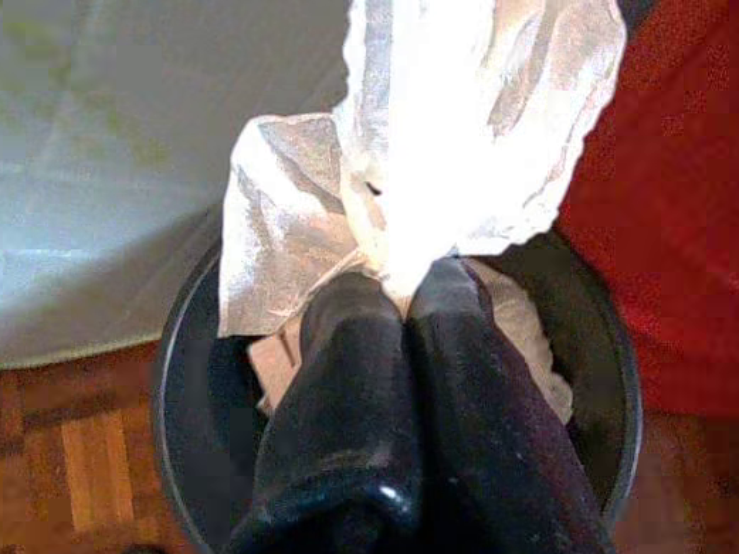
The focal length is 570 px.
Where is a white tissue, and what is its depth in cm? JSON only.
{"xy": [447, 155], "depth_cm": 9.0}
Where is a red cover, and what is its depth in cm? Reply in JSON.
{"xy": [702, 206], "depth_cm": 23.0}
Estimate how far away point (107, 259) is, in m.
0.437
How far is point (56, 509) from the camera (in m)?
0.673
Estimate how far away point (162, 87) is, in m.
0.263
